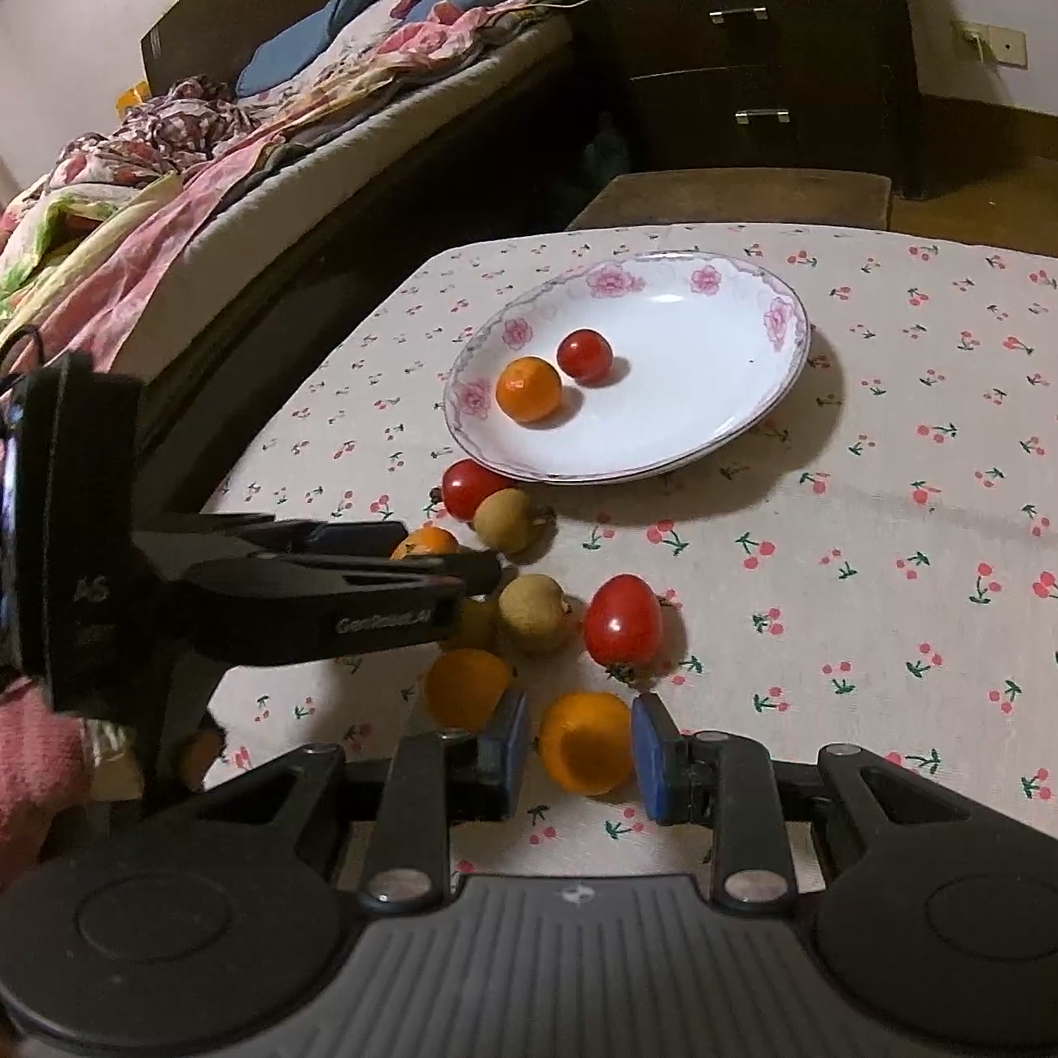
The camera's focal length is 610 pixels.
- The flowered plate vs the red tomato at (622,618), which is nearer the lens?
- The red tomato.
- How wide is the red tomato at (622,618), for grasping purposes? (Unit: centimeters)
- ~2.8 cm.
- How far does the dark drawer chest lie from the point of view of this shot? (Unit: centimeters)
- ~77.1 cm.
